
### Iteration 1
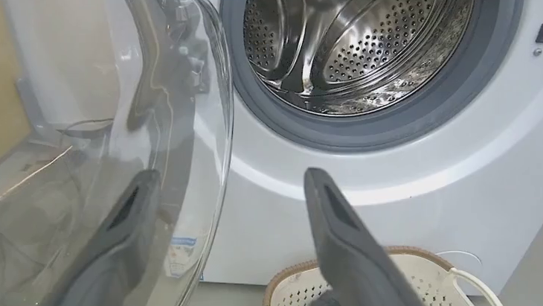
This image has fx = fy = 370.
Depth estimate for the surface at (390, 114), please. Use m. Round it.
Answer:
Relative to the camera, the surface at (390, 114) sits at a depth of 0.52 m.
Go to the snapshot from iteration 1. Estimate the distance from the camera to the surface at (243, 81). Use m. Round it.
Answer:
From where the picture was taken, the surface at (243, 81) is about 0.47 m away.
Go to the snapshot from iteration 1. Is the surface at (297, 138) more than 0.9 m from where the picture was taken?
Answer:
No

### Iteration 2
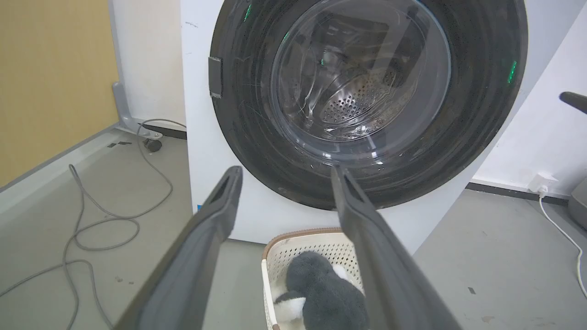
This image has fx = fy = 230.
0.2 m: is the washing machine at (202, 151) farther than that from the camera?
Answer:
Yes
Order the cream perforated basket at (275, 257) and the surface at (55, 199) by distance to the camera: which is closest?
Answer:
The nearer to the camera, of the cream perforated basket at (275, 257) and the surface at (55, 199), is the cream perforated basket at (275, 257).
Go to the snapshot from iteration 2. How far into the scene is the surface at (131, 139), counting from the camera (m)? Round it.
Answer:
The depth at the surface at (131, 139) is 1.01 m.
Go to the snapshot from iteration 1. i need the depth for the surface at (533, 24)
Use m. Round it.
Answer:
From where the picture was taken, the surface at (533, 24) is about 0.43 m away.
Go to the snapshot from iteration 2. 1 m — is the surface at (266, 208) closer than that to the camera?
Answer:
Yes
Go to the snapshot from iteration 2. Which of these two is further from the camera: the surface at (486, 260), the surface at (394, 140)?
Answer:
In terms of distance to the camera, between the surface at (486, 260) and the surface at (394, 140) the larger belongs to the surface at (486, 260).
